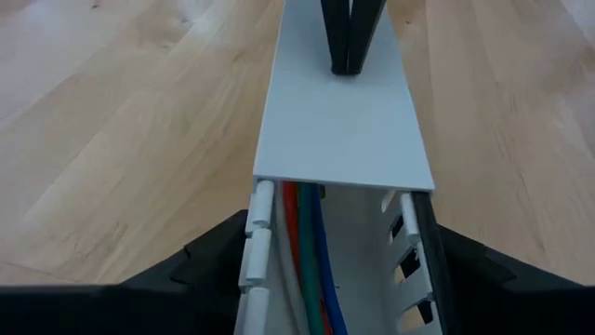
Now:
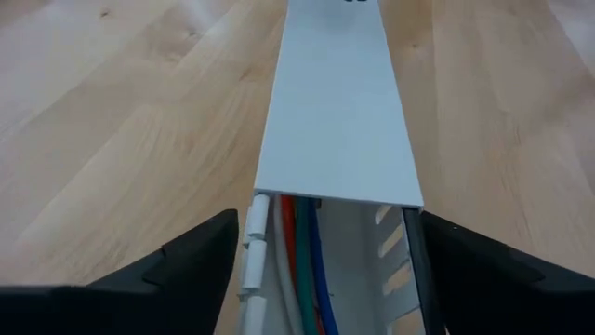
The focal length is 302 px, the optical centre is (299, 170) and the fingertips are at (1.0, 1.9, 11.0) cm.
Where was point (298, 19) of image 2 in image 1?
out of view
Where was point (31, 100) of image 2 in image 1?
[26, 91]
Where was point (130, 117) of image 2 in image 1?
[124, 104]
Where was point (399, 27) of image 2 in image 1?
[391, 4]
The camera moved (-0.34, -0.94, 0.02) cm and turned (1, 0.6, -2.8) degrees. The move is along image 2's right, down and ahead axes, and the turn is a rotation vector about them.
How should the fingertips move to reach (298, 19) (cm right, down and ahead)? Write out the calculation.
Match in image 1: out of view, so can't triangulate
Depth by eye ≈ 14.5 cm
Right of the camera = (x - centre x) · depth / focal length = (298 - 299) · 14.5 / 302 = 0.0 cm
Down from the camera = (y - centre y) · depth / focal length = (19 - 170) · 14.5 / 302 = -7.2 cm
From the fingertips = (right, down, depth) - fingertips = (0.0, -7.2, 14.5) - (1.0, 1.9, 11.0) = (-1.0, -9.1, 3.5) cm
Is that point where the fingertips would close? no
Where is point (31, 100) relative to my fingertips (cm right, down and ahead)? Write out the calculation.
Match in image 1: (26, 91)
Lens distortion: small
Corrected for the turn = (26, 91) rotated by (-1, -0.6, 2.8) degrees = (26, 83)
Parallax in y = 83 - 100 = -17 px
Pixels from centre = 83 - 170 = -87 px
Depth = (focal length · move down - pixels from centre · move ahead) / parallax = (302 · (-0.94) - (-87) · 0.02) / (-17) = (-283.88 - (-1.74)) / (-17) = -282.14 / (-17) = 16.6 cm
Right of the camera ≈ -14.9 cm
Down from the camera ≈ -3.9 cm
From the fingertips = (right, down, depth) - fingertips = (-14.9, -3.9, 16.6) - (1.0, 1.9, 11.0) = (-15.9, -5.8, 5.6) cm
Is that point where the fingertips would close? no
